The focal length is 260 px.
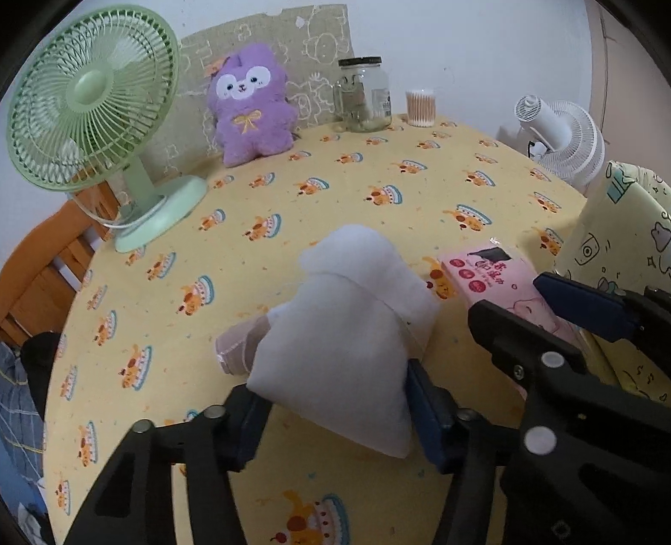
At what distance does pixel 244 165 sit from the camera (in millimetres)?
380

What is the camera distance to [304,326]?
8.9 cm

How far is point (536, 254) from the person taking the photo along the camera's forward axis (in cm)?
16.5

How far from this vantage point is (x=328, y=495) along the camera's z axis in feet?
0.28

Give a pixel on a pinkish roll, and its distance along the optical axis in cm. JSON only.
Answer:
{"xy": [240, 349], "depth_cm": 12.1}

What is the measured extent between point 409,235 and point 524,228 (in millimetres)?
111

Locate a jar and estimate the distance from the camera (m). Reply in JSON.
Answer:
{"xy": [365, 98], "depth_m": 0.369}

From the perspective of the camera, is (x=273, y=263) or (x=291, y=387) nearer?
(x=291, y=387)

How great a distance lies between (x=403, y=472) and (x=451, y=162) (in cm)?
32.3

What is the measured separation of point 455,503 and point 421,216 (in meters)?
0.21

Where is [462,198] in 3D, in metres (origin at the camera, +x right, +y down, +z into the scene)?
(0.122, -0.074, 0.226)

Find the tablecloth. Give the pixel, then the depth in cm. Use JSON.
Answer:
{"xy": [378, 175], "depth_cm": 27.7}

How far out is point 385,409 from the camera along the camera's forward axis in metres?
0.09

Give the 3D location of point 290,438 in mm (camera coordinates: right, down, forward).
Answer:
(-23, 80, 108)

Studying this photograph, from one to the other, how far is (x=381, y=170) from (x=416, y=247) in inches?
5.57

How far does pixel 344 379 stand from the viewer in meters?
0.09

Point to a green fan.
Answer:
(93, 103)

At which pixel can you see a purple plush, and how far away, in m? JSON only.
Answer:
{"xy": [251, 111], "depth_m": 0.336}

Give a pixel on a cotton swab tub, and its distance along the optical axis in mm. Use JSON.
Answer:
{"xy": [420, 108], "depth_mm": 399}

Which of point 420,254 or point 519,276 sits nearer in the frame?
point 519,276

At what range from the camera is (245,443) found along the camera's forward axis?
0.07 metres

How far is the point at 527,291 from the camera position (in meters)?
0.10

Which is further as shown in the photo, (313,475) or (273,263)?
(273,263)
